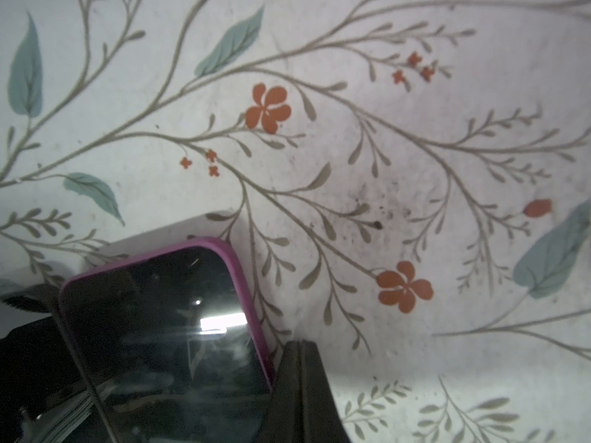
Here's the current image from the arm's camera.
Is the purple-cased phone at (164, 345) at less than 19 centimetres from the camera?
yep
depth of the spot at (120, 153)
9.3 centimetres
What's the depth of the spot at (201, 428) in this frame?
9.9 centimetres
